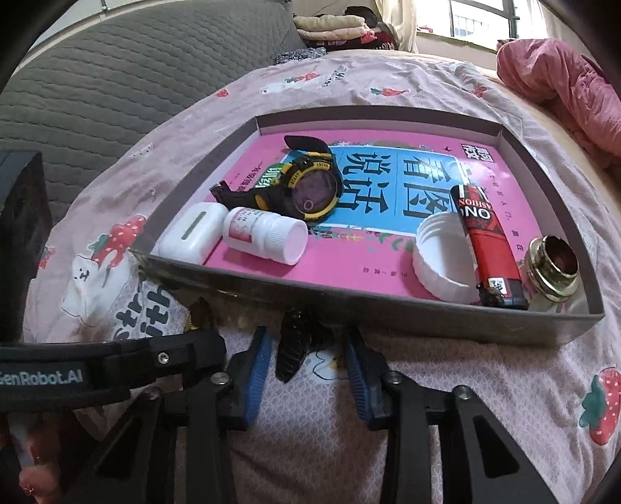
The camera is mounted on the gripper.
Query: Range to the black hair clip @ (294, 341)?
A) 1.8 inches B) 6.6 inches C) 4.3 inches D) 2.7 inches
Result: C
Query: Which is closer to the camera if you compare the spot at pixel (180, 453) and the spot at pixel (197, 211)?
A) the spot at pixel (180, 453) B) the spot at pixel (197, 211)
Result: A
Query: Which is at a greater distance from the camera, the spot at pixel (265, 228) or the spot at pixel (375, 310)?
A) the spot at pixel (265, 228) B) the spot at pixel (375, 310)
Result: A
